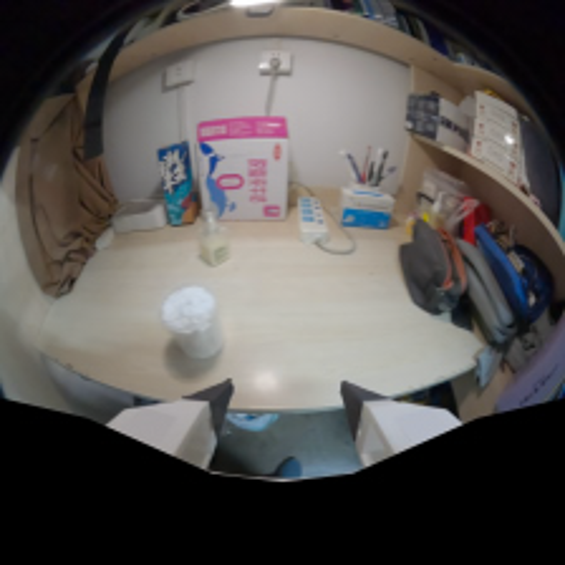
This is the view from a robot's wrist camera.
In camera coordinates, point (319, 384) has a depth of 265 millimeters.
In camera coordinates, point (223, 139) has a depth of 413 millimeters.
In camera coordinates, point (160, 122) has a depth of 471 millimeters.
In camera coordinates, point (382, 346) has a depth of 306 millimeters.
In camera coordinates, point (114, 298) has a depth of 354 millimeters.
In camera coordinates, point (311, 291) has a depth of 390 millimeters.
